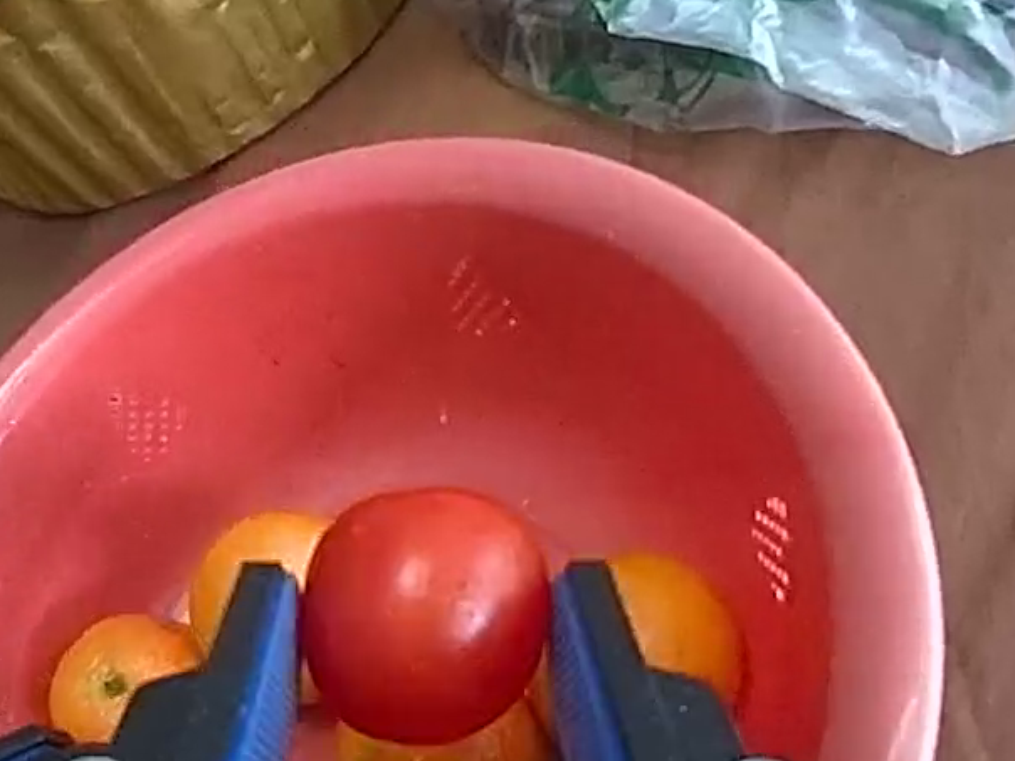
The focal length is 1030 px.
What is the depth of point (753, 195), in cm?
23.4
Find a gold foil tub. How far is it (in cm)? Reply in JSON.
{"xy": [113, 64], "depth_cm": 26.9}
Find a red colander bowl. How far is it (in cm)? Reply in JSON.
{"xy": [543, 330], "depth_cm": 19.8}
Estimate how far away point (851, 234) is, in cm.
21.8
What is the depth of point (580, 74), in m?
0.257
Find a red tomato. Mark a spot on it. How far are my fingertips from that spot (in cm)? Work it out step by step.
Where the fingertips would meet: at (430, 618), depth: about 12.9 cm
Red tomato: at (420, 625), depth: about 11.2 cm
Ahead = object depth - fingertip depth = 11.2 - 12.9 = -1.7 cm
Right of the fingertips: about -0.1 cm
Down from the fingertips: about -0.4 cm
Distance = sqrt(ahead^2 + right^2 + down^2) = sqrt((-1.7)^2 + (-0.1)^2 + (-0.4)^2) = 1.7 cm
